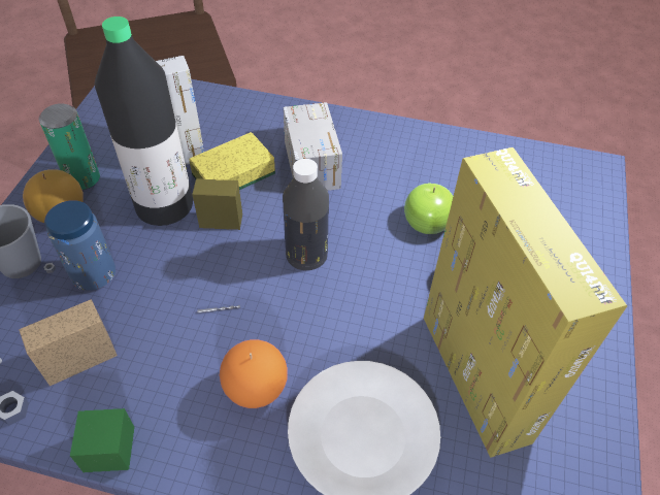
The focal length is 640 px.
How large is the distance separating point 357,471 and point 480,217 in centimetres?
32.6

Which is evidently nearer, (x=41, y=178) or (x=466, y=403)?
(x=466, y=403)

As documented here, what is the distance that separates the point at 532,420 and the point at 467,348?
0.104 meters

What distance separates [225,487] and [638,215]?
183.2 centimetres

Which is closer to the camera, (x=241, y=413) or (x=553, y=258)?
(x=553, y=258)

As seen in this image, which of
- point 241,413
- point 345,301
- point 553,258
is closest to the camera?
point 553,258

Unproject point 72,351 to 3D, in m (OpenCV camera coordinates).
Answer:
(-0.310, 0.125, 0.771)

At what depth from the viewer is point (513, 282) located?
59.4cm

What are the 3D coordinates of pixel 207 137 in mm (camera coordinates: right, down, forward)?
(-207, -186, 1087)

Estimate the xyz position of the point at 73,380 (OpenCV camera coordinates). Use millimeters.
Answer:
(-321, 166, 803)

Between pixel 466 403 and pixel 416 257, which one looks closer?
pixel 466 403

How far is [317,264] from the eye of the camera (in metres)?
0.911

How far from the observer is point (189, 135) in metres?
1.003

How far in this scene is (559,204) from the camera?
1005mm

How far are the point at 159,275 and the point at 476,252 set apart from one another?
466 millimetres

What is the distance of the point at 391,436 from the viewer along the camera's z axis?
0.760 metres

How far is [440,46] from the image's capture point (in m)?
2.685

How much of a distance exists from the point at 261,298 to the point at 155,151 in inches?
9.60

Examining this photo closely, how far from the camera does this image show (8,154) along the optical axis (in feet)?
7.338

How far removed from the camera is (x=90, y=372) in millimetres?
809

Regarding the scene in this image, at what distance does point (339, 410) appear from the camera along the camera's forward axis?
30.67 inches

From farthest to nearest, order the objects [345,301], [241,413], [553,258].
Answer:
[345,301] → [241,413] → [553,258]

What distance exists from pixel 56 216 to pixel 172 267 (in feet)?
0.576
